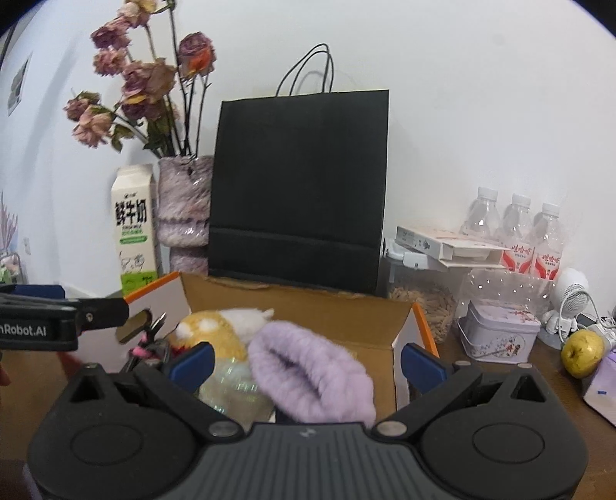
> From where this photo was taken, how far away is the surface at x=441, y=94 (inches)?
14.1in
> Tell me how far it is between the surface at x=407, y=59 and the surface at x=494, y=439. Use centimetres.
51.8cm
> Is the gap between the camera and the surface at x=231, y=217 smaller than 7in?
no
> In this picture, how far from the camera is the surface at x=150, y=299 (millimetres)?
322mm
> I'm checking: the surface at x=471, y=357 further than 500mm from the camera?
no
